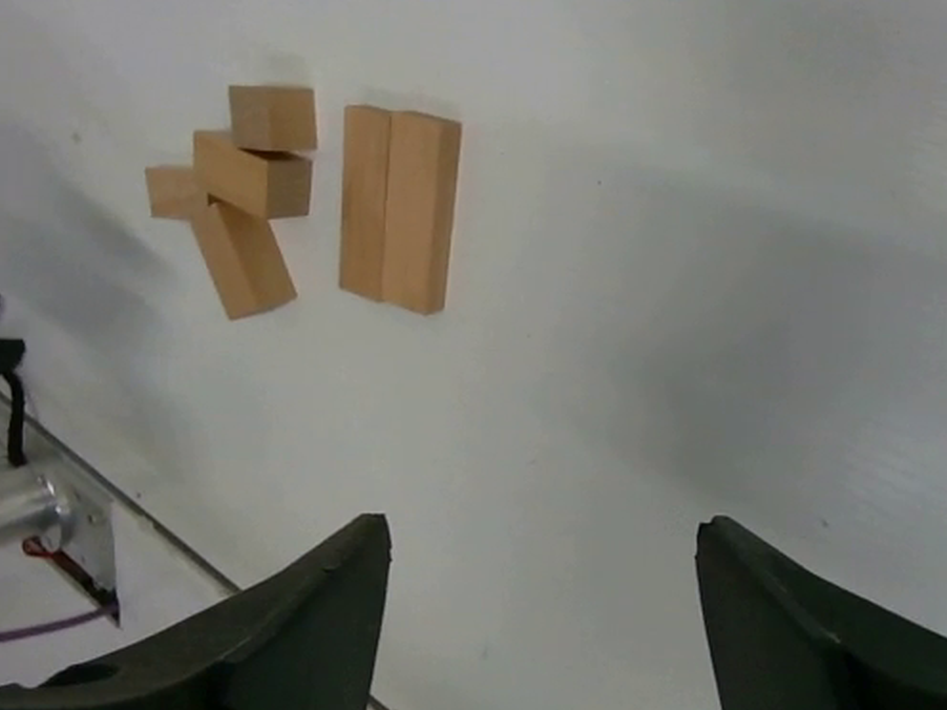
Question: What displacement of the smaller tan block seen at (x=239, y=247), in camera-frame left/right, up/down and forward/back, would make it coincide with the small cube seen at (x=174, y=193)?
[A] 1.7 in right, 1.3 in down, 1.0 in forward
[B] 1.7 in right, 1.3 in up, 1.0 in forward
[C] 1.7 in left, 1.3 in up, 1.0 in forward
[D] 1.7 in left, 1.3 in down, 1.0 in forward
Answer: C

Question: Would the gripper, opening to 2 in, be wide enough for the smaller tan block seen at (x=239, y=247)?
[A] Yes
[B] No
Answer: A

